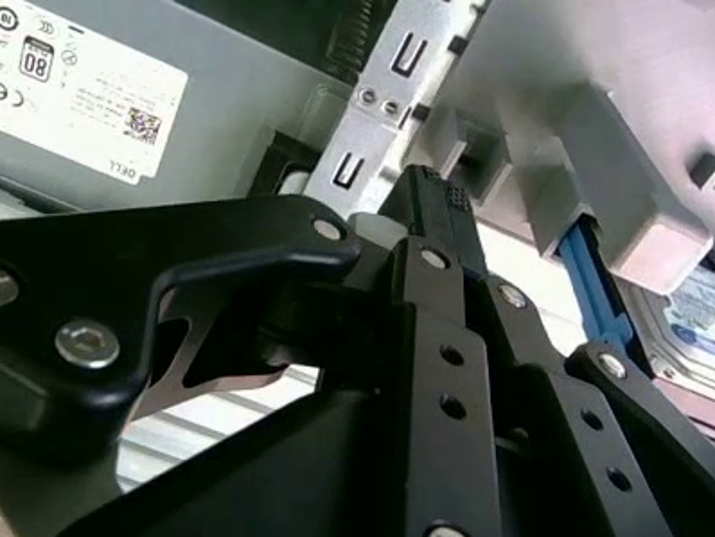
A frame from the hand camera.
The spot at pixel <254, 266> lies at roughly 10.1cm from the camera.
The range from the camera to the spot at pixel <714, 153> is 36.7cm.
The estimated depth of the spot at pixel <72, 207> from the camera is 23.3cm.
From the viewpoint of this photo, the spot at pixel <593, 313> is 30.6cm away.
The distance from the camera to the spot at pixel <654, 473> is 10.3cm.
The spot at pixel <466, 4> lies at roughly 17.7cm from the camera.
